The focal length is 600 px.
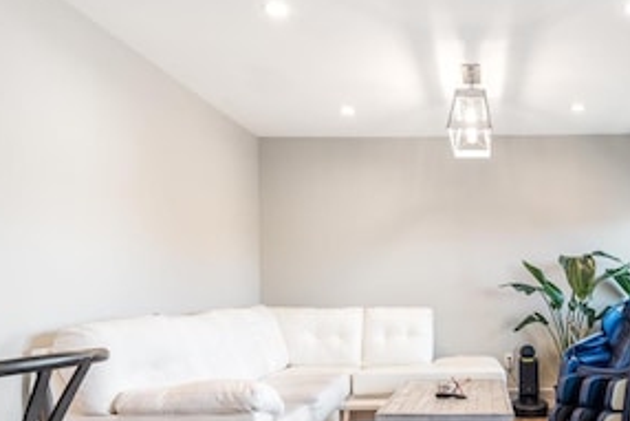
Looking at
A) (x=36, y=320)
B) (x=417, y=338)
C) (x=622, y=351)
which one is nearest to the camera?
(x=36, y=320)

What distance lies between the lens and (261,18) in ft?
10.7

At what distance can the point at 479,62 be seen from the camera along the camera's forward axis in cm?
354

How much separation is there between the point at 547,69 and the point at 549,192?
176 cm

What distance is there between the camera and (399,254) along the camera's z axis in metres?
5.36

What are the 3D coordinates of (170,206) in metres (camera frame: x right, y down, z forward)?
(-0.85, 0.00, 4.17)

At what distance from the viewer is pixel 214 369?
3647 mm

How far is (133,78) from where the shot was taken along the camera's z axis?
3831mm

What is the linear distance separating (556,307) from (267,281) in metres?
2.59

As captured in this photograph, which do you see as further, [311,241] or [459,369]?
[311,241]

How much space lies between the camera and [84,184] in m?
3.35

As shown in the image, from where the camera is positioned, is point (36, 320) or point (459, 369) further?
point (459, 369)

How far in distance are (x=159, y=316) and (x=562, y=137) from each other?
359 centimetres

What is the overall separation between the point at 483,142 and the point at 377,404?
201 centimetres

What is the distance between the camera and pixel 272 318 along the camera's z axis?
4.92m

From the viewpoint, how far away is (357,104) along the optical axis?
456 cm

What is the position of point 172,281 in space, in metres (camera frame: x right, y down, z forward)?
(-0.85, 0.47, 4.14)

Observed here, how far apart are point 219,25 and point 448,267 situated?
284cm

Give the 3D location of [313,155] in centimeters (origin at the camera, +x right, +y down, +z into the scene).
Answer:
(4, -47, 567)

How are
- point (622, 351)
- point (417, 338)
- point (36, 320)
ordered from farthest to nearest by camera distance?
point (417, 338) → point (622, 351) → point (36, 320)

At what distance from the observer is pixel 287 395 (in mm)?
3533

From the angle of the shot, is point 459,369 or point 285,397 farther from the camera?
point 459,369

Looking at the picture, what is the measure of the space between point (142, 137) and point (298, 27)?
3.87ft
